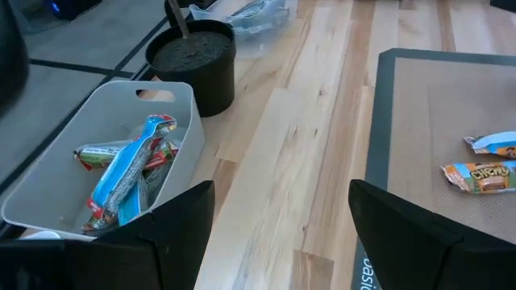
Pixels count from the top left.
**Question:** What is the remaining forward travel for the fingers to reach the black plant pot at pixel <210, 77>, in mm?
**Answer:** ~252 mm

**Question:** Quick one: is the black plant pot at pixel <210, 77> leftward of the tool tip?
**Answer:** yes

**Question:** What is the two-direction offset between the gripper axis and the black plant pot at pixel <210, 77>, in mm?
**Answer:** 74 mm left; 25 mm up

